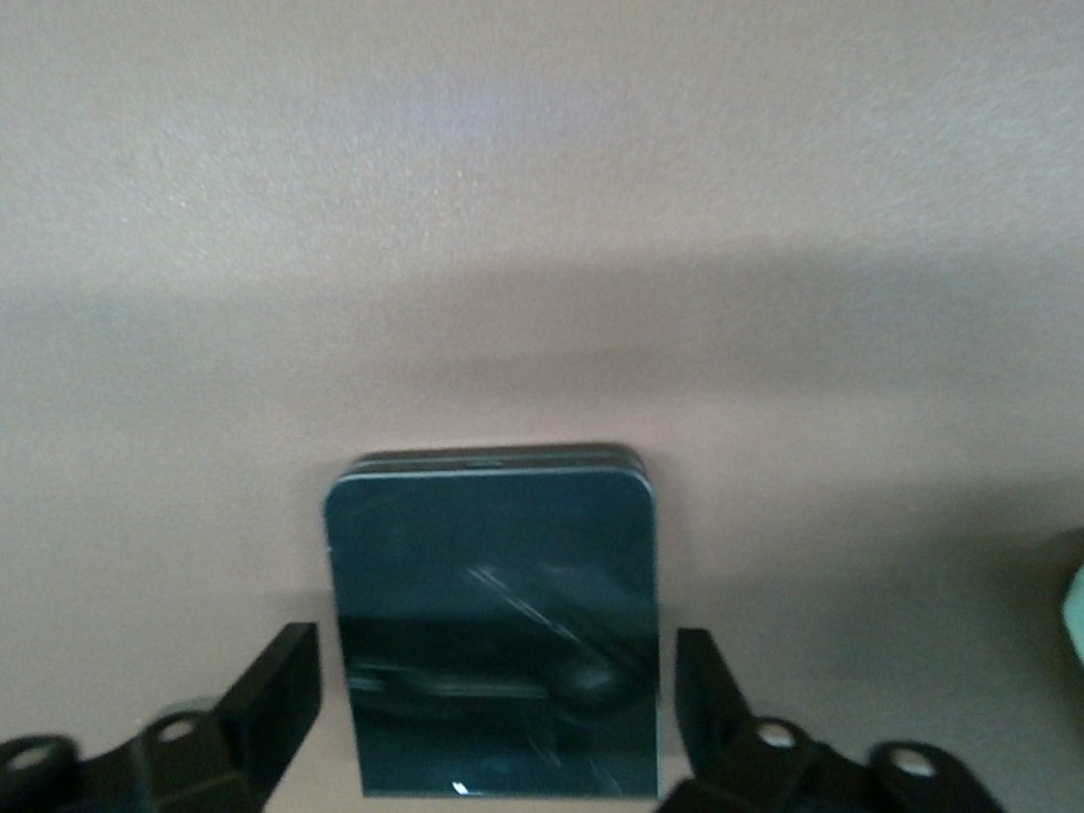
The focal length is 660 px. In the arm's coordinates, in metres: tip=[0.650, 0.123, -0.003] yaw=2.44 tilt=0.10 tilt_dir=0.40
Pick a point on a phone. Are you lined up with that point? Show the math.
Phone: at (495, 619)
Going straight down, the gripper lands at: (503, 647)
Gap right in the image ≈ 0.000 m
Gap up in the image ≈ 0.018 m
Image right, in the arm's axes = (cos(yaw), sin(yaw)) = (cos(2.44), sin(2.44)) = (-0.764, 0.645)
Image up, in the arm's axes = (-sin(yaw), cos(yaw)) = (-0.645, -0.764)
Move = gap right · image right + gap up · image up = 0.000 · (-0.764, 0.645) + 0.018 · (-0.645, -0.764) = (-0.012, -0.014) m
Goal = tip + move = (0.650, 0.123) + (-0.012, -0.014) = (0.638, 0.109) m
Distance to move = √((-0.012)² + (-0.014)²) = 0.018 m
Lined up (within 0.02 m)? 0.018 < 0.02, so yes
